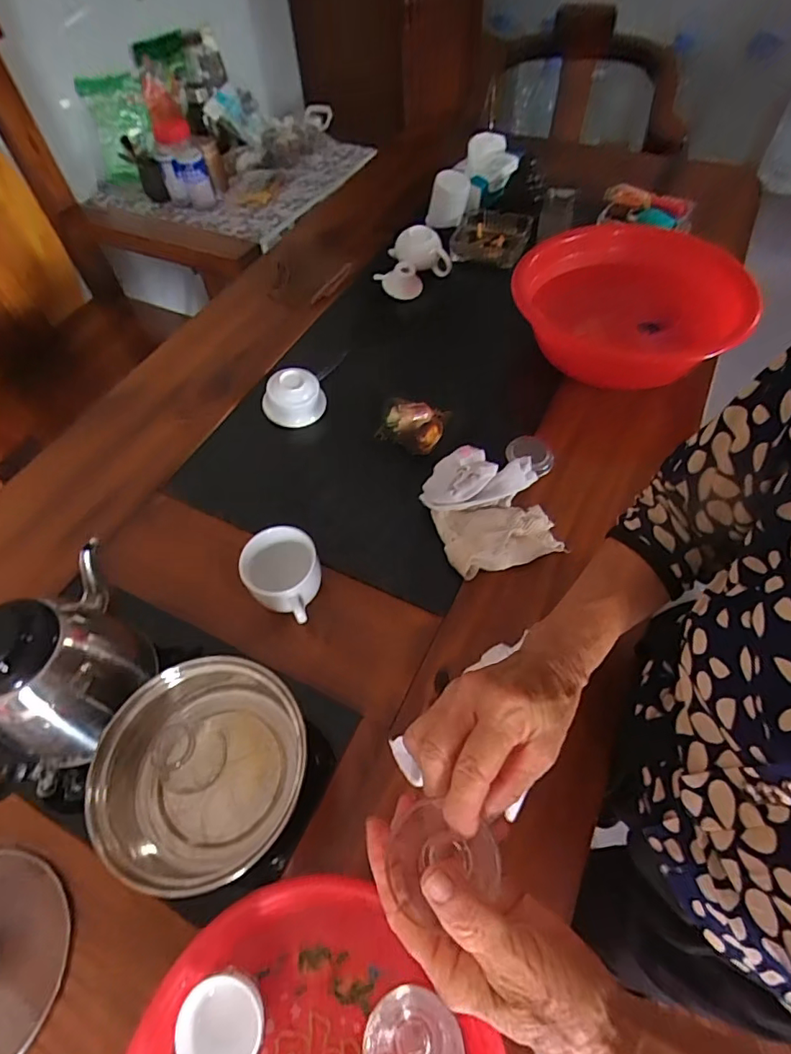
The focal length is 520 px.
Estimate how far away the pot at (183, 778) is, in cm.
43.8
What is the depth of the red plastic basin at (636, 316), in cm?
75.7
